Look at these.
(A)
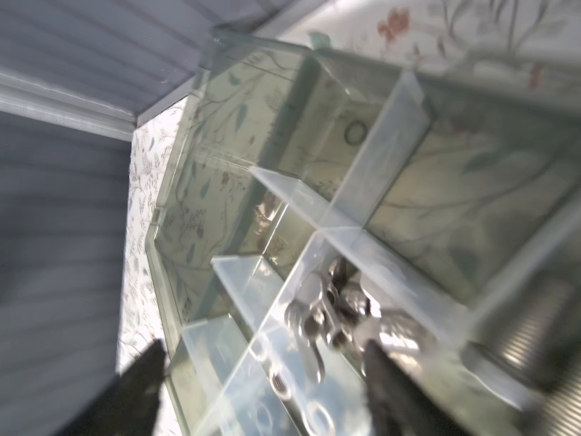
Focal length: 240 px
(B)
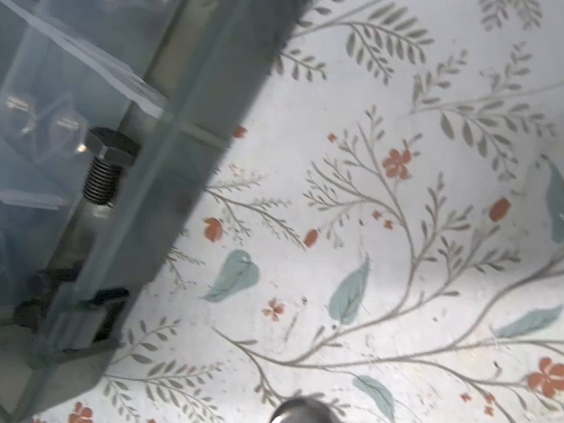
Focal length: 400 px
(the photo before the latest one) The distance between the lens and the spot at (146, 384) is 8.2 cm.
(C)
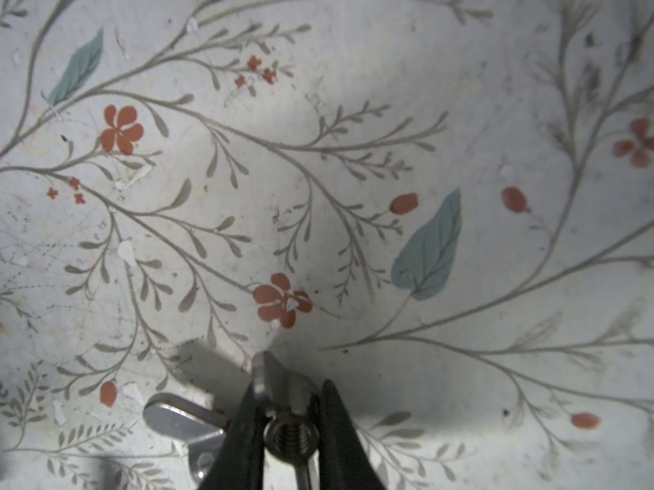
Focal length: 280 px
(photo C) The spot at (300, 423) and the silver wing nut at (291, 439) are 0.6 cm apart.
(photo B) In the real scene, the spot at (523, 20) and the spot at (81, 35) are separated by 18.6 cm, point to point.
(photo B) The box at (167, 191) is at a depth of 18.9 cm.
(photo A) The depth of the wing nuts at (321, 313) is 14.4 cm.
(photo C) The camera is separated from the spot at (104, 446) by 10.4 cm.
